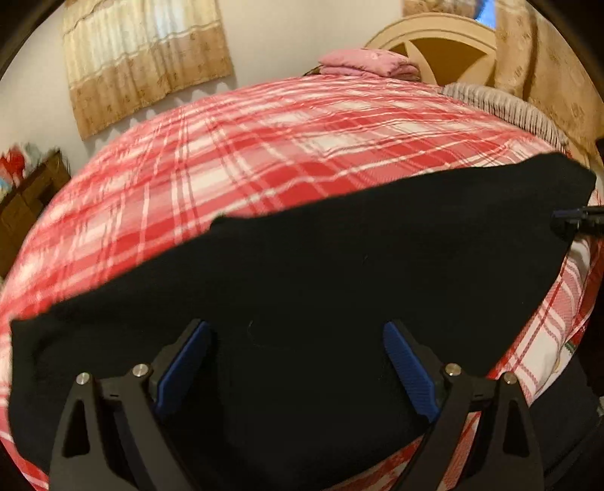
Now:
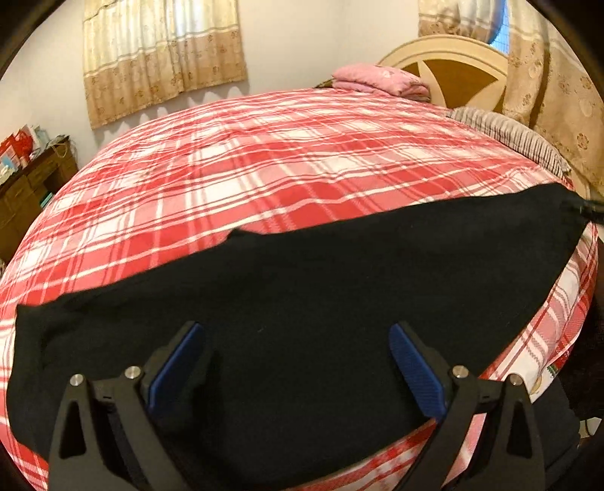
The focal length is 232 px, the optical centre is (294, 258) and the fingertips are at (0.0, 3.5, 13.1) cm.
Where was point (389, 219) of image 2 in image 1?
[384, 195]
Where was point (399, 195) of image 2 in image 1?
[397, 168]
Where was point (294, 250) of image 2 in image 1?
[282, 231]
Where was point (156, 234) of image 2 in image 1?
[143, 231]
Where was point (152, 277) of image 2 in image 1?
[137, 274]
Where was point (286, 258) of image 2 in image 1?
[273, 241]
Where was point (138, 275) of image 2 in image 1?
[125, 274]
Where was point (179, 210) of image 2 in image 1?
[165, 205]
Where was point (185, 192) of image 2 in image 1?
[171, 187]
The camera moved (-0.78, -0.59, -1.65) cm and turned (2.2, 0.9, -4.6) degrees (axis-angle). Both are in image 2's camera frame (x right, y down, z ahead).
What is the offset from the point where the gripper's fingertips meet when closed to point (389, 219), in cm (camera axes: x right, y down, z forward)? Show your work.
In image 1: (384, 195)
Lens distortion: too large to triangulate
Depth by eye ≈ 18.2 cm
Right of the camera ≈ 8.0 cm
Down from the camera ≈ -3.3 cm
From the fingertips = (right, down, depth) - fingertips = (8.0, -3.3, 18.2) - (0.0, 3.5, 13.1) = (8.0, -6.8, 5.1) cm
Between the fingers? no
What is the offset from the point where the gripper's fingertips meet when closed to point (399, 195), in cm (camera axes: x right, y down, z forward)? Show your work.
In image 1: (397, 168)
Lens distortion: too large to triangulate
Depth by eye ≈ 22.7 cm
Right of the camera ≈ 11.5 cm
Down from the camera ≈ -6.9 cm
From the fingertips = (right, down, depth) - fingertips = (11.5, -6.9, 22.7) - (0.0, 3.5, 13.1) = (11.5, -10.4, 9.6) cm
Between the fingers? no
